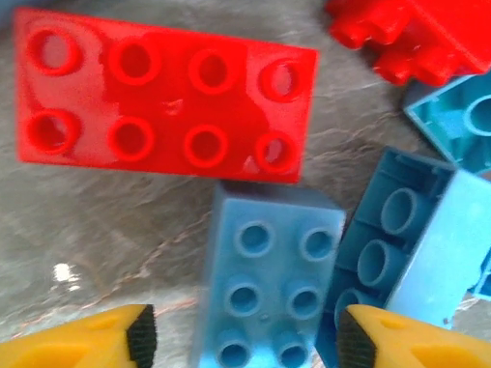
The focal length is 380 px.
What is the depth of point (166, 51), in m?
0.080
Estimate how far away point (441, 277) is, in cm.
9.1
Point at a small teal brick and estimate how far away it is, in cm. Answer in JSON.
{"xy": [275, 234], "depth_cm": 9.4}
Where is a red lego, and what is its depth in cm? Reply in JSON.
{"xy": [118, 94], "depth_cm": 8.1}
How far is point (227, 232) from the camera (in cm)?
9.2
